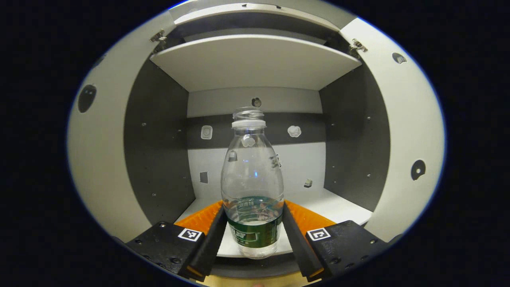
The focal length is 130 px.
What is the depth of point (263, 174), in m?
0.105
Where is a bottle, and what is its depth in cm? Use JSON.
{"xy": [252, 187], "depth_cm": 10.1}
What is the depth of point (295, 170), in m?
0.420
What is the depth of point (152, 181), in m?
0.187
